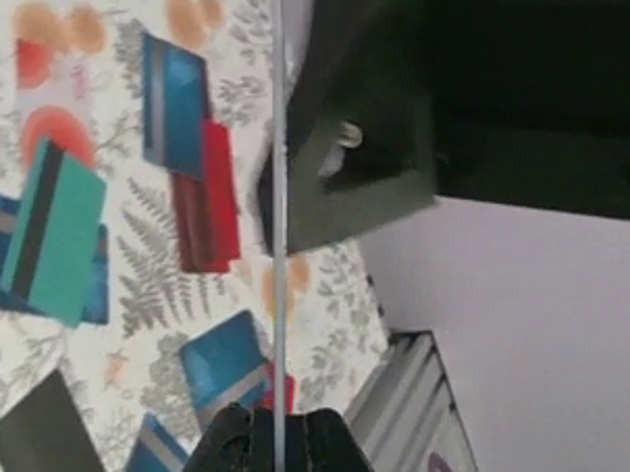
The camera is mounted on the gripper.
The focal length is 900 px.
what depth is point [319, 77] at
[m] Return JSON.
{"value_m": 0.157}
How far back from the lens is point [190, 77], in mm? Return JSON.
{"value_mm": 577}
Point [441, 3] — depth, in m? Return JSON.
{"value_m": 0.191}
